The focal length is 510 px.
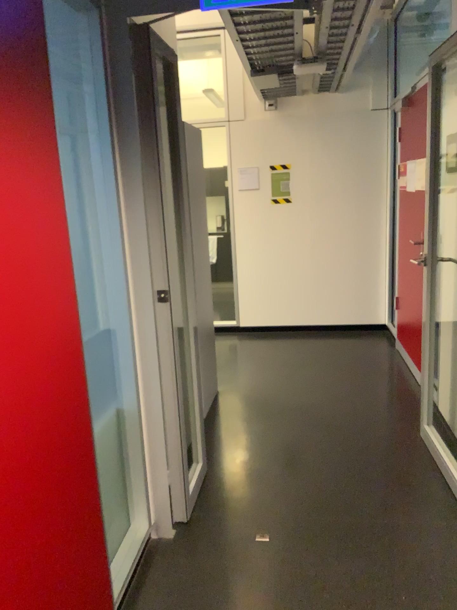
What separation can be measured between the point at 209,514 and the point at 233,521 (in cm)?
13

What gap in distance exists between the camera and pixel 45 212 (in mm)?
1354

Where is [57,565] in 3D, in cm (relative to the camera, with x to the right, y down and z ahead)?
(-46, 72, 137)

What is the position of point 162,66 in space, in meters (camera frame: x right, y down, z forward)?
(-0.27, -0.97, 2.14)

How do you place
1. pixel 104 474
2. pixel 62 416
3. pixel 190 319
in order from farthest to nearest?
pixel 190 319 > pixel 104 474 > pixel 62 416

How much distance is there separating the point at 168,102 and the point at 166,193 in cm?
45

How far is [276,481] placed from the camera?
2602 millimetres

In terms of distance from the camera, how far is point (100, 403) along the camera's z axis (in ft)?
6.90

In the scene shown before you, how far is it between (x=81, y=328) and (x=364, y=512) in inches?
59.3

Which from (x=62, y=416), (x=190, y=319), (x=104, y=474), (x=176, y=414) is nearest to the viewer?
(x=62, y=416)

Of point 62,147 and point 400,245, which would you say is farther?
point 400,245

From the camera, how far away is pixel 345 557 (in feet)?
6.72

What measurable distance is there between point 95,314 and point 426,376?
2.20 meters

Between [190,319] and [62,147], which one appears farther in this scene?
[190,319]

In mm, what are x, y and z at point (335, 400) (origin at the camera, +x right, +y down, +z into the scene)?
(755, 712, 3566)

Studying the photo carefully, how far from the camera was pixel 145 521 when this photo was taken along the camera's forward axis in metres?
2.22

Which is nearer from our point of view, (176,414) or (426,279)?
(176,414)

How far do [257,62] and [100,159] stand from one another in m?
1.90

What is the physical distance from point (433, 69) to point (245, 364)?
267cm

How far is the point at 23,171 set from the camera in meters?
1.26

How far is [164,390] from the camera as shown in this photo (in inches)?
85.8

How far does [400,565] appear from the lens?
2.00 m

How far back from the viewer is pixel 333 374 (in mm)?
4070
